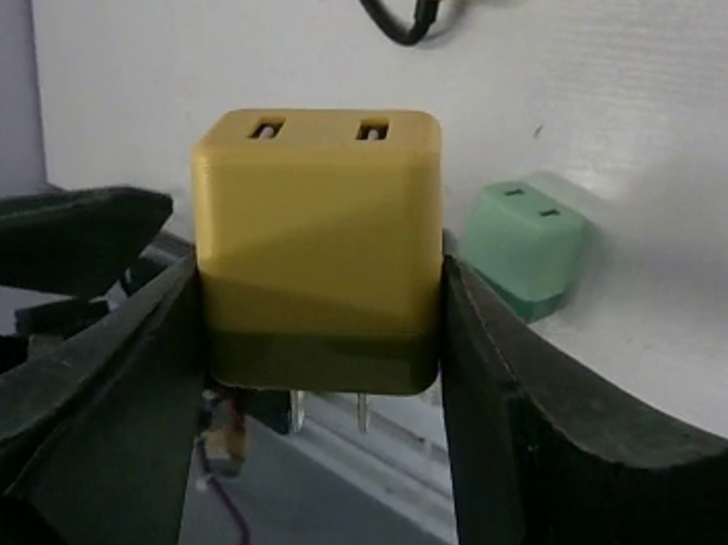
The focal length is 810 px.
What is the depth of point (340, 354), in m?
0.135
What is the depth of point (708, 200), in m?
0.277
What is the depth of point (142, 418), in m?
0.102
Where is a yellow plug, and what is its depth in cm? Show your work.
Location: (315, 200)
Edges: (317, 112), (317, 389)
Size in pixels = 389 - 112 = 277 px
Actual size ≈ 4.7 cm
Depth = focal length · actual size / size in pixels = 810 · 4.7 / 277 = 13.7 cm
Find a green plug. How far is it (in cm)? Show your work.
Location: (525, 237)
Edges: (471, 218), (575, 281)
Size in pixels = √((575 - 471)² + (281 - 218)²) = 122 px
Actual size ≈ 4.7 cm
Depth = focal length · actual size / size in pixels = 810 · 4.7 / 122 = 31.2 cm
